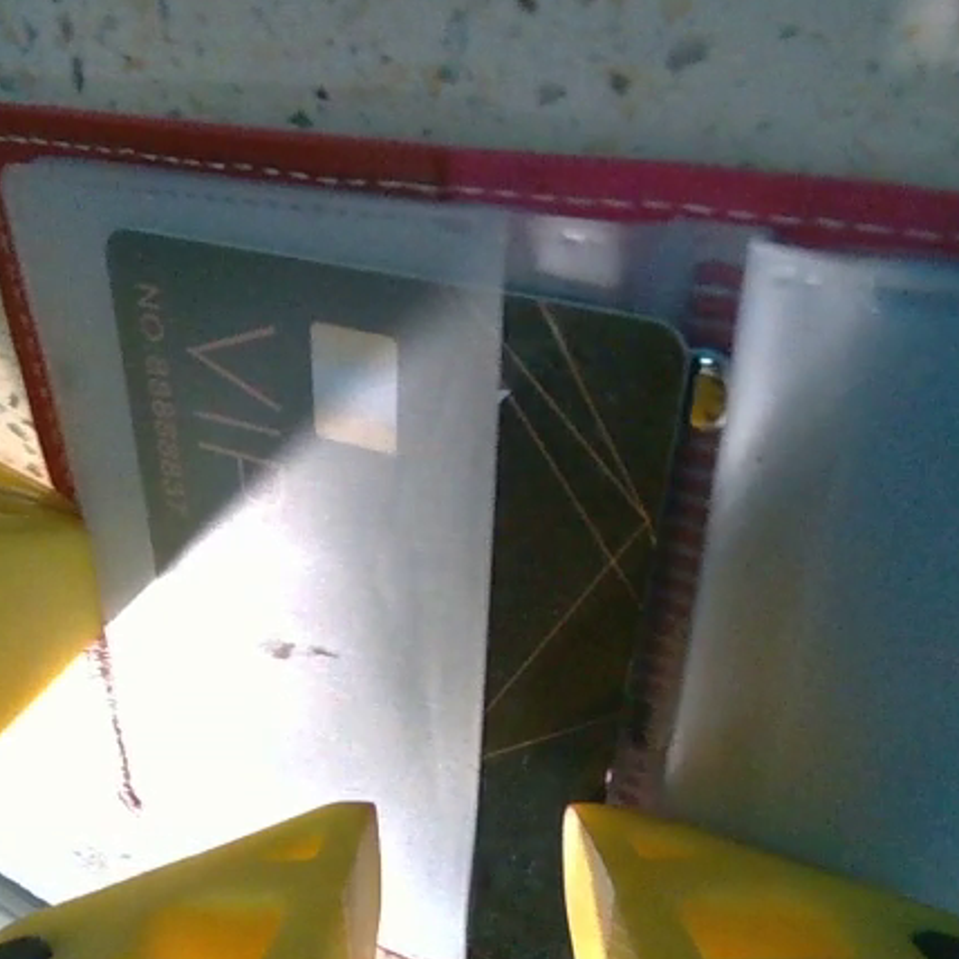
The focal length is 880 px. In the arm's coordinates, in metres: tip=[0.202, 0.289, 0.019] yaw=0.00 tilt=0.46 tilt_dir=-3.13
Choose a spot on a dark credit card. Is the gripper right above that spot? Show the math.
Dark credit card: pixel (572, 536)
Where the gripper would land: (493, 820)
Gap right in the picture: about 0.008 m
Gap up in the picture: about 0.037 m
Picture right, in the arm's axes = (cos(yaw), sin(yaw)) = (cos(0.00), sin(0.00)) = (1.000, 0.000)
Picture up, in the arm's axes = (-sin(yaw), cos(yaw)) = (0.000, 1.000)
Move = gap right * picture right + gap up * picture up = 0.008 * (1.000, 0.000) + 0.037 * (0.000, 1.000) = (0.008, 0.037) m
Goal = tip + move = (0.202, 0.289) + (0.008, 0.037) = (0.210, 0.326) m
Distance to move = sqrt(0.008^2 + 0.037^2) = 0.038 m
Lined up (within 0.02 m)? 0.038 >= 0.02, so no
